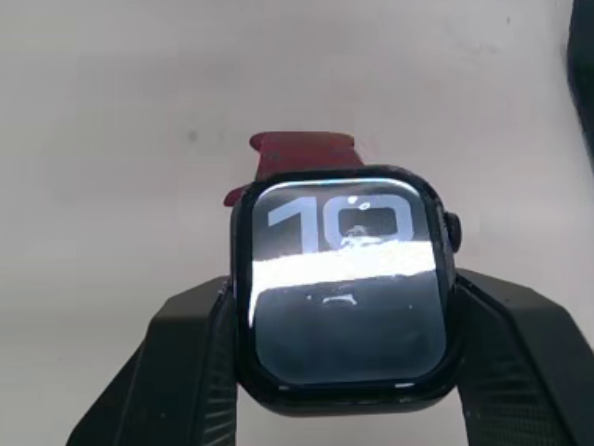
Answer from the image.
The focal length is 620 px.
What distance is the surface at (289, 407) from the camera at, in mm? 89 millimeters
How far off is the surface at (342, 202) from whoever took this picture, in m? 0.100 meters
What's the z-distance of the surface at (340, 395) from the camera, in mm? 88 millimeters
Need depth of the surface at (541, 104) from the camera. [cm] 24.2 centimeters
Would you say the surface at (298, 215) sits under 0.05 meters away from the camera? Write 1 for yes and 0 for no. 0
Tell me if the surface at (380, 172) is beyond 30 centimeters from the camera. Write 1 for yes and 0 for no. 0
